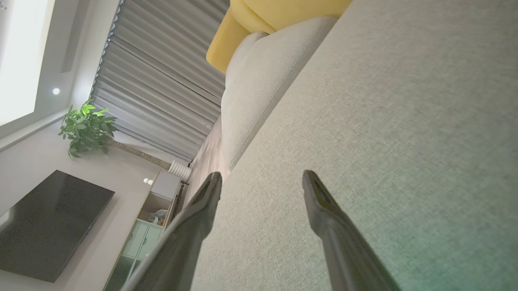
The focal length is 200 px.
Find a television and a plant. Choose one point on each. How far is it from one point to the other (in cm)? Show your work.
Television: pixel (49, 226), depth ≈ 185.8 cm
Plant: pixel (85, 129), depth ≈ 268.4 cm
Offset in the image plane ≈ 113.1 cm
Depth offset = 268.4 - 185.8 = 82.6 cm
Distance = √(offset in the image plane² + depth offset²) = √(113.1² + 82.6²) = 140.1 cm
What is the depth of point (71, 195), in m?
2.20
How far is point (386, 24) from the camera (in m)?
0.21
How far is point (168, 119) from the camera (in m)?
3.65
